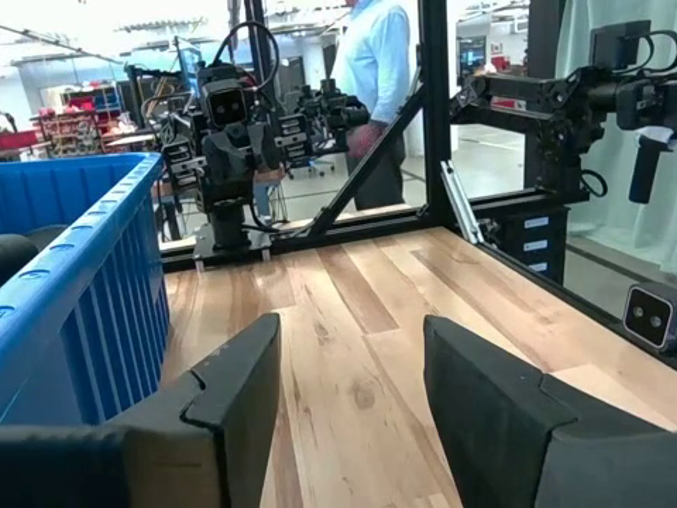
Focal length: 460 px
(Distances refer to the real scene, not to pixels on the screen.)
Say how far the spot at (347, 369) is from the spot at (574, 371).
Around 19.4 centimetres
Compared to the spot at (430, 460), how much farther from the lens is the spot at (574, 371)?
Around 7.6 centimetres
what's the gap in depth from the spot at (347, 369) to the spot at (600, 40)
Around 27.7 centimetres
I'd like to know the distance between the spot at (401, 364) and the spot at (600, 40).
Around 61.0 centimetres
